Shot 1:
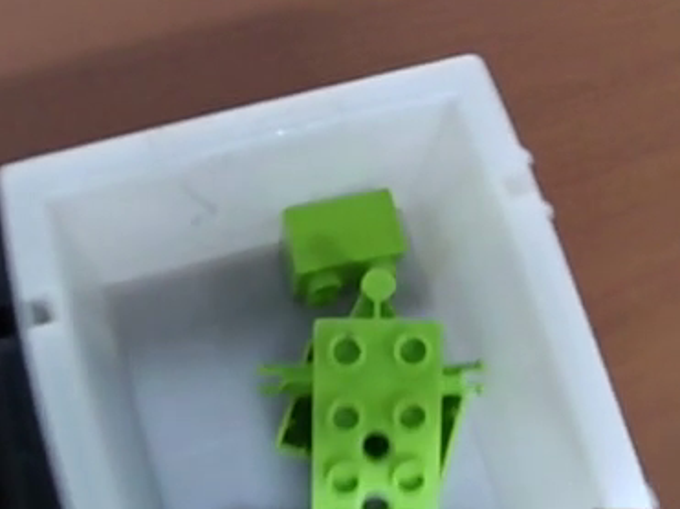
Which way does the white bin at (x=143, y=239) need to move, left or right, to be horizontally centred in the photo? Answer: right
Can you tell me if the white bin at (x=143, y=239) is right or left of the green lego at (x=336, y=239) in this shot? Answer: left
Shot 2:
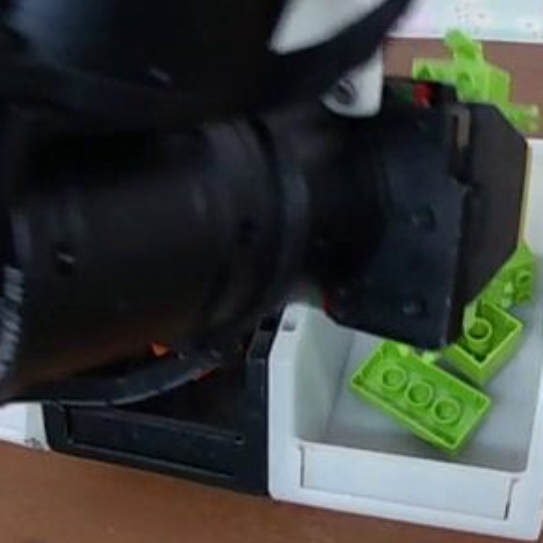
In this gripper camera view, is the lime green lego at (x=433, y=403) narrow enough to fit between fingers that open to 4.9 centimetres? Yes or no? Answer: Yes.
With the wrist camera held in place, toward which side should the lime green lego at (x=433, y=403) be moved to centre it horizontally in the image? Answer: left
